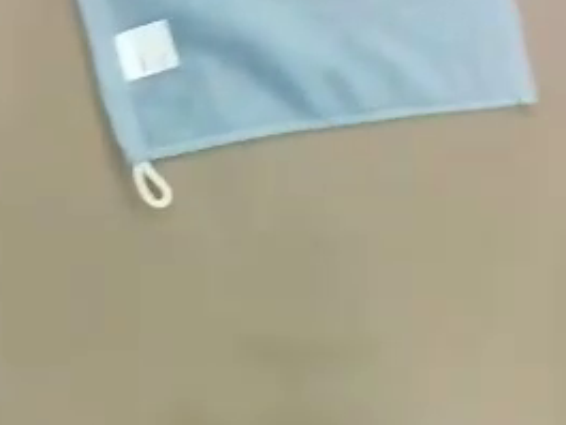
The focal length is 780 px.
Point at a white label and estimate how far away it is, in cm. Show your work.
Pixel: (148, 52)
Endpoints: (120, 58), (174, 42)
Size in pixels = sqrt((174 - 120)^2 + (58 - 42)^2) = 56 px
True size ≈ 3.6 cm
Distance = focal length * true size / size in pixels = 780 * 3.6 / 56 = 50.1 cm
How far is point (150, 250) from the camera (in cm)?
48.8
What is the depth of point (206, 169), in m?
0.496
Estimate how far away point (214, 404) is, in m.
0.508
